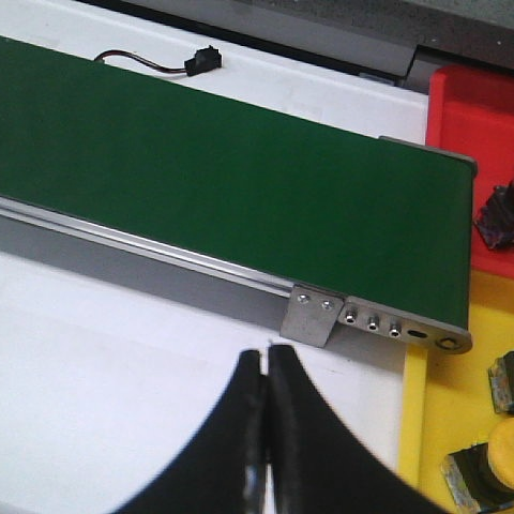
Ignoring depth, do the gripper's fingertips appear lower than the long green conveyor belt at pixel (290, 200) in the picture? Yes.
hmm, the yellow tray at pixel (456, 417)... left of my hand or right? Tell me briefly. Right, no doubt.
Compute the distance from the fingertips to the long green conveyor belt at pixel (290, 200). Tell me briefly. Around 26 centimetres, I'd say.
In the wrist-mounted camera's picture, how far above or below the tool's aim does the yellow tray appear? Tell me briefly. Nudge it 17 centimetres down.
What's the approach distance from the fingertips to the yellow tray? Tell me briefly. I'd say 20 centimetres.
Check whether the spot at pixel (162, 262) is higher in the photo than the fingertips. Yes.
